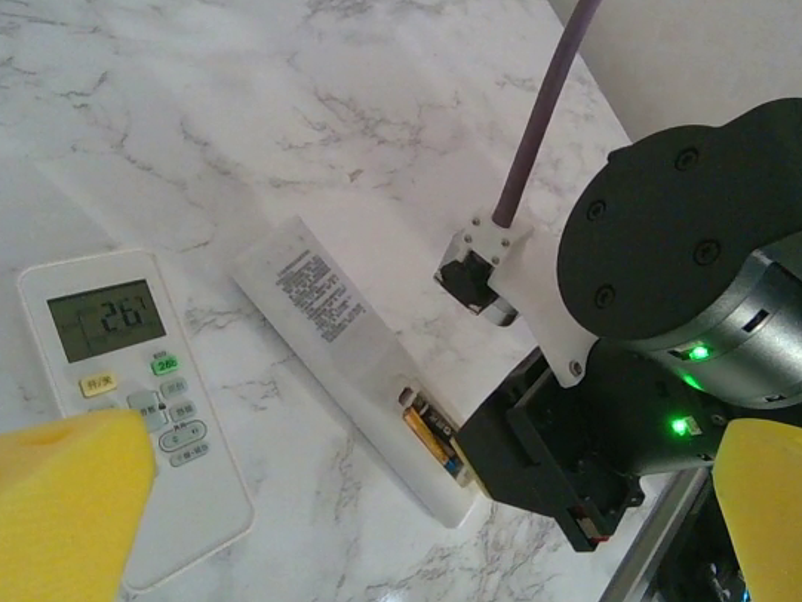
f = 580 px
If the lit display at (107,321) were slid straight up to the top edge of the photo, would it still be in the right half?
Answer: no
As the camera sees it, on which side, right or left, is the lit display at (107,321) free to be touched without a sideways swipe also catching the remote control at (328,340)?
Answer: left
